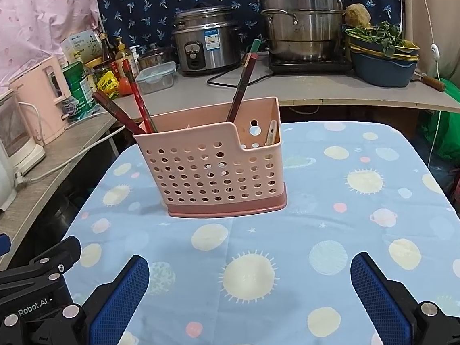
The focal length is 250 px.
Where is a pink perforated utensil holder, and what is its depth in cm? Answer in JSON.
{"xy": [209, 167], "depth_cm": 31.1}
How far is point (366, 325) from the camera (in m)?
0.212
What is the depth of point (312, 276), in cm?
26.9
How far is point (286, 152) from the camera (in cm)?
46.2
